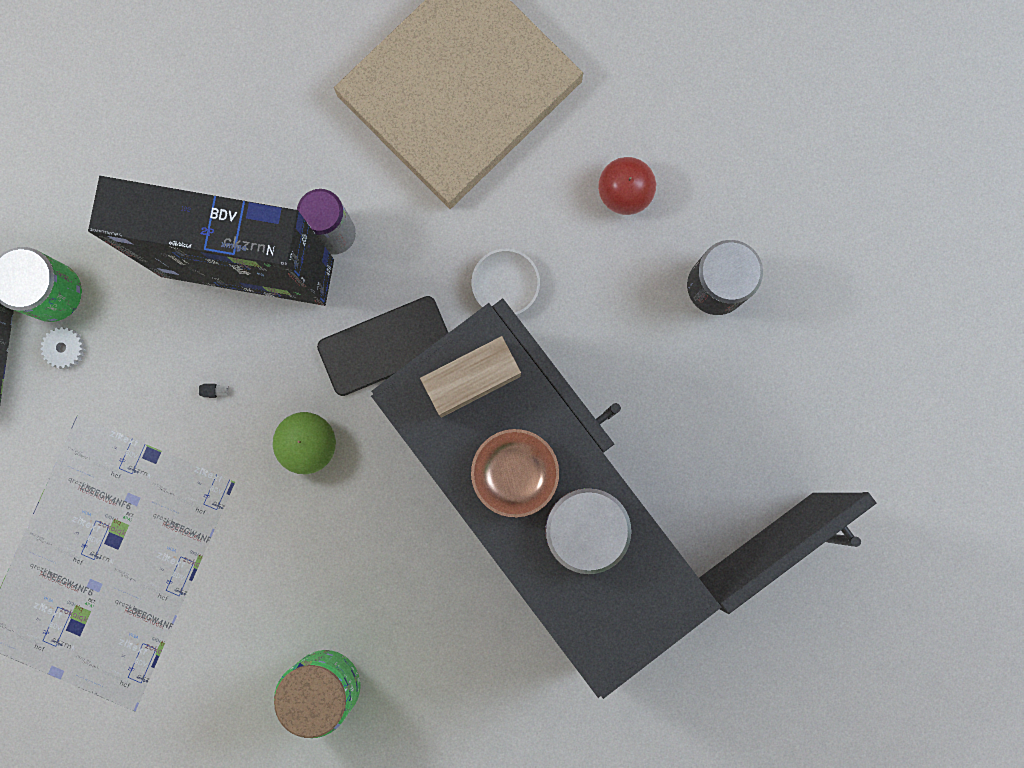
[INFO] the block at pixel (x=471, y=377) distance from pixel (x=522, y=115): 0.44 m.
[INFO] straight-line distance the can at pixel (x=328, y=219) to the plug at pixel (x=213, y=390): 0.27 m.
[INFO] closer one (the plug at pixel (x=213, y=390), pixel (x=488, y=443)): Pixel (x=488, y=443).
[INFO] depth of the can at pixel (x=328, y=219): 1.52 m.
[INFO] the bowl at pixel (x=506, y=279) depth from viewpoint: 1.65 m.
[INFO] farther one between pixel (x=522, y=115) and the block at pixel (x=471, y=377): Pixel (x=522, y=115).
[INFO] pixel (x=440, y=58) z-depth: 1.63 m.
